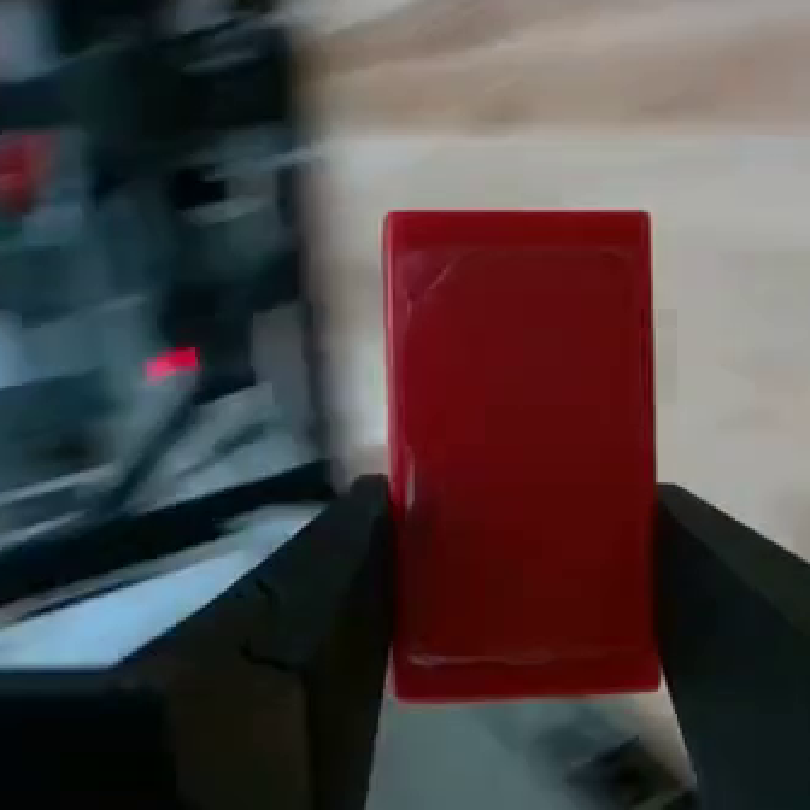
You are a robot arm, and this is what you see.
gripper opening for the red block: 3.3 centimetres
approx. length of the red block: 6.1 centimetres
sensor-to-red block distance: 10.0 centimetres
